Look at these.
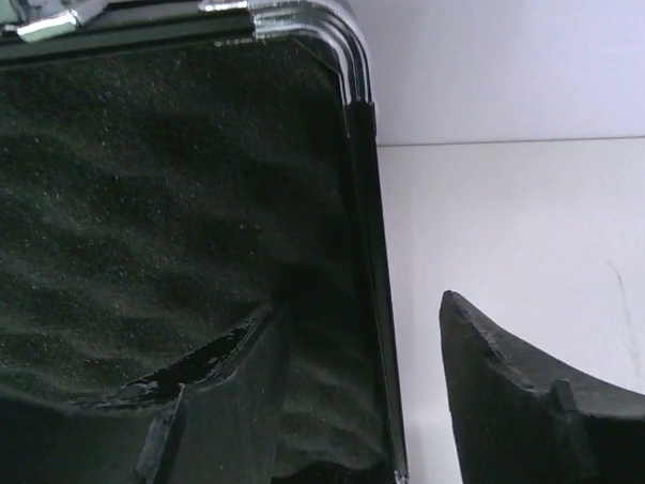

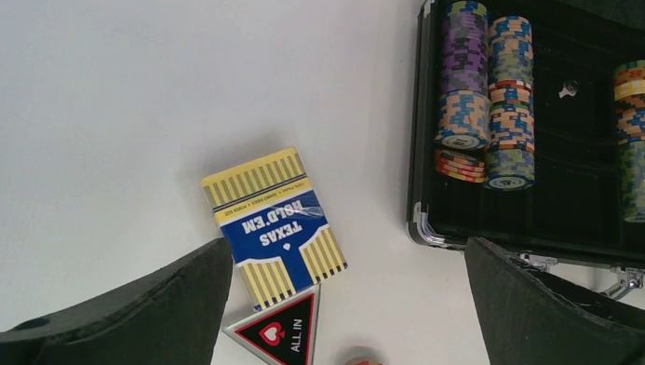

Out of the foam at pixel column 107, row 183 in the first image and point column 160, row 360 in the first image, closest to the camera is the foam at pixel column 107, row 183 in the first image.
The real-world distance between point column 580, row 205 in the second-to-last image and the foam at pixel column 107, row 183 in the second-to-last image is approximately 0.259 metres.
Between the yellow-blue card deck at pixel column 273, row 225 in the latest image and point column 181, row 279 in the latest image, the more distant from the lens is the yellow-blue card deck at pixel column 273, row 225 in the latest image.
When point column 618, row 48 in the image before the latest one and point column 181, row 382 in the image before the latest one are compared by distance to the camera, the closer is point column 181, row 382 in the image before the latest one.
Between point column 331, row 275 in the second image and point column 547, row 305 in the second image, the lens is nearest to point column 547, row 305 in the second image.
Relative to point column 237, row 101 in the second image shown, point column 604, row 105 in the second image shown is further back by 0.067 metres.
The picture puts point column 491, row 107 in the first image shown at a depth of 0.253 metres.
